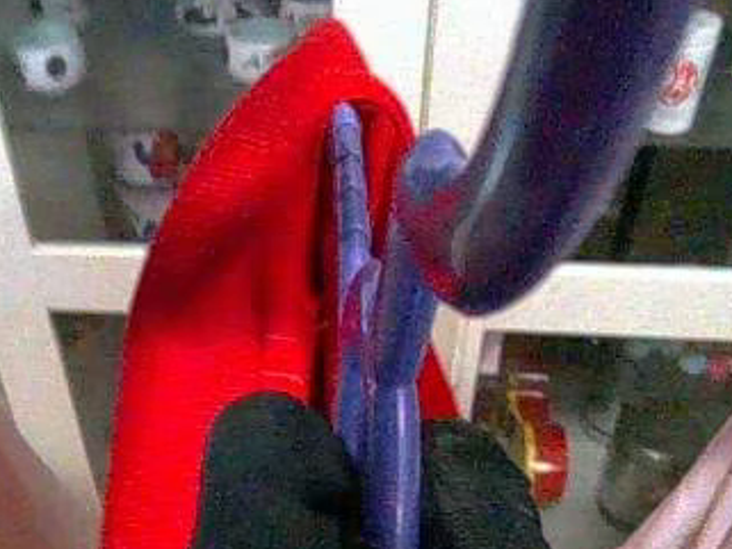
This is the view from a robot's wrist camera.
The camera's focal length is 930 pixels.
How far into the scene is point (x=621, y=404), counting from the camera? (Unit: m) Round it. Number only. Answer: 0.89
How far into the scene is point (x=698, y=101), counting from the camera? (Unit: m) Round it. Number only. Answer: 0.73
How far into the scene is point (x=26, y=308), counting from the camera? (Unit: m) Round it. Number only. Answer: 0.72
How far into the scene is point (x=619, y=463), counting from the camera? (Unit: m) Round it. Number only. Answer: 0.91
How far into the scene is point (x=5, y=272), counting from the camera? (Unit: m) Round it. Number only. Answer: 0.70
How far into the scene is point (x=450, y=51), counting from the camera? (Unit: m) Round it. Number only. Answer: 0.58
